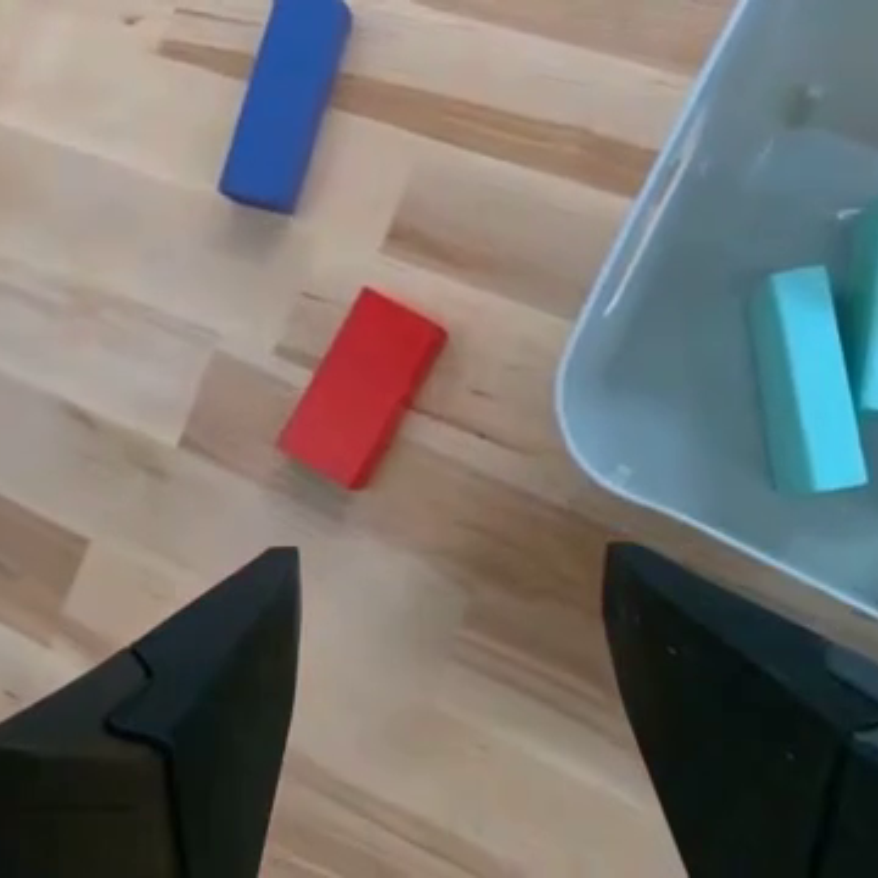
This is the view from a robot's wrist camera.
**In the photo, is the red block @ (340,428) right or left of the teal block @ (801,367)? Return JSON.**
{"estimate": "left"}

**With the blue block @ (291,74) as reference, answer right or left: where is the teal block @ (801,367) in the image? Return JSON.**
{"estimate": "right"}

**Starting from the blue block @ (291,74), which way in the image do you go to reach the teal block @ (801,367): up or down? Return JSON.**
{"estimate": "down"}

**Would a 1 cm gap between the fingers be wide enough for the red block @ (340,428)? Return JSON.**
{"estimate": false}

**Moving the blue block @ (291,74) toward the red block @ (340,428): up or down, as seen in the picture? Return JSON.**
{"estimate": "down"}

